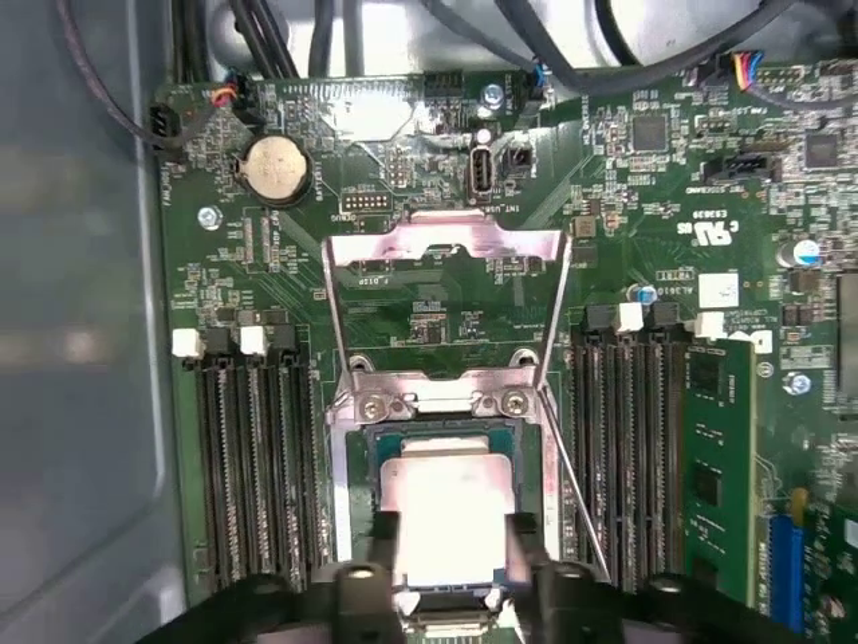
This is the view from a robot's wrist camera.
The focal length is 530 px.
Question: Tell me the width of the coin battery near x=274, y=167 in the real world. Measure in m.
Answer: 0.024m

Question: i need the depth for the coin battery near x=274, y=167
Measure in m.
Answer: 0.169m

Question: distance the coin battery near x=274, y=167 and the green memory card near x=709, y=456
Measure in m.
Answer: 0.162m

